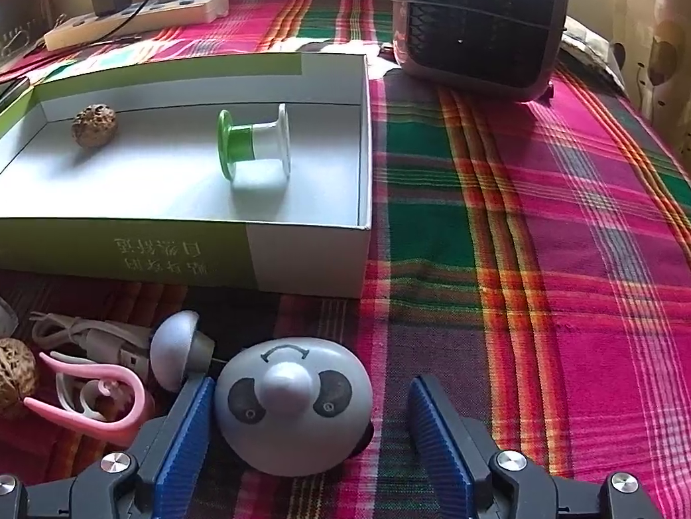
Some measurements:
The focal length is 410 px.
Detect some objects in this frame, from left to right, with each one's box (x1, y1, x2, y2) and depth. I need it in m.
pink plastic clip: [24, 352, 153, 448]; 0.102 m
white cable: [29, 311, 151, 380]; 0.123 m
grey mushroom-shaped object: [150, 310, 215, 393]; 0.112 m
grey panda head toy: [214, 338, 373, 477]; 0.100 m
green plastic spool: [217, 104, 290, 181]; 0.174 m

